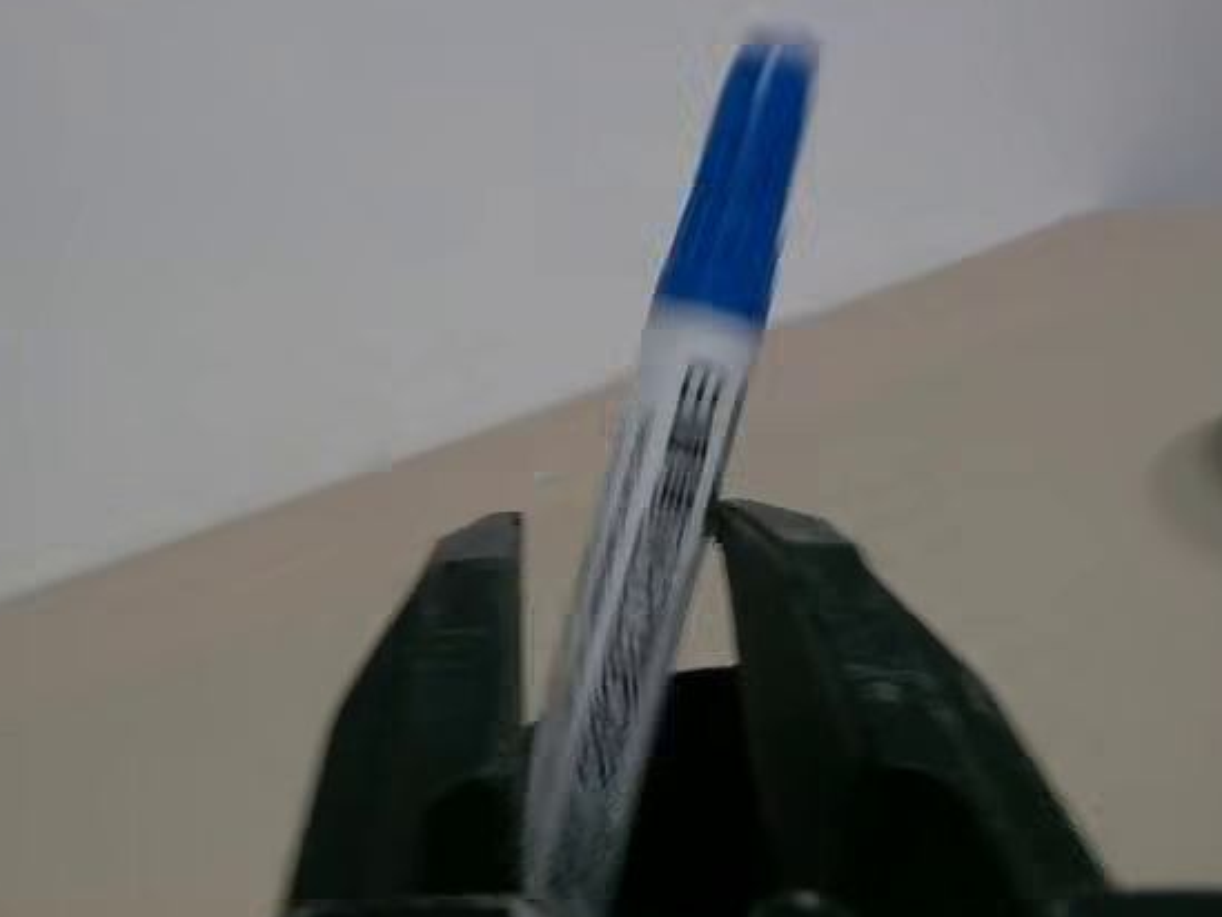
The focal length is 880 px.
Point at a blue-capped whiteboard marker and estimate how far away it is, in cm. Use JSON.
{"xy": [595, 731], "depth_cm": 10.0}
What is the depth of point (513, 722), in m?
0.065
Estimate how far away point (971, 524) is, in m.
0.385
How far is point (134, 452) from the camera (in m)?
0.558
